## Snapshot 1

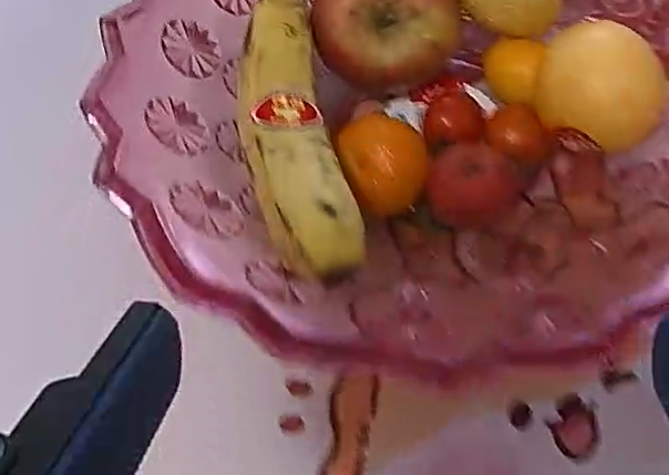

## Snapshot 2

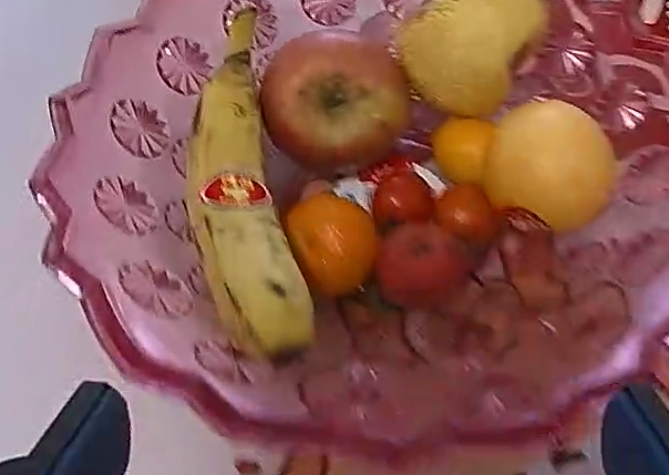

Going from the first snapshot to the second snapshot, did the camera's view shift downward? No
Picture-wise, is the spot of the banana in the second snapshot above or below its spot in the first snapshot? Below
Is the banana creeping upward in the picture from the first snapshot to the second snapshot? No
